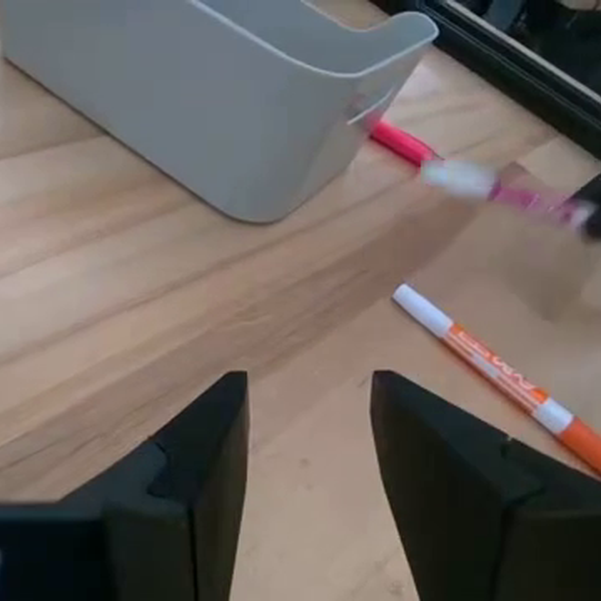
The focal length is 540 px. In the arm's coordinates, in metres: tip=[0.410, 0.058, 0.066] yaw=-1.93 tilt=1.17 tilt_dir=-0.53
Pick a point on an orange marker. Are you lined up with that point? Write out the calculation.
Orange marker: pixel (533, 399)
Going straight down, the gripper lands at: (211, 532)
Gap right in the image ≈ 0.130 m
Gap up in the image ≈ 0.068 m
Image right, in the arm's axes = (cos(yaw), sin(yaw)) = (cos(-1.93), sin(-1.93)) = (-0.352, -0.936)
Image up, in the arm's axes = (-sin(yaw), cos(yaw)) = (0.936, -0.352)
Move = gap right × image right + gap up × image up = 0.130 × (-0.352, -0.936) + 0.068 × (0.936, -0.352) = (0.018, -0.146) m
New position = tip + move = (0.410, 0.058) + (0.018, -0.146) = (0.428, -0.088) m
Length of the move = √(0.018² + (-0.146)²) = 0.147 m
Lined up (within 0.02 m)? 0.147 ≥ 0.02, so no
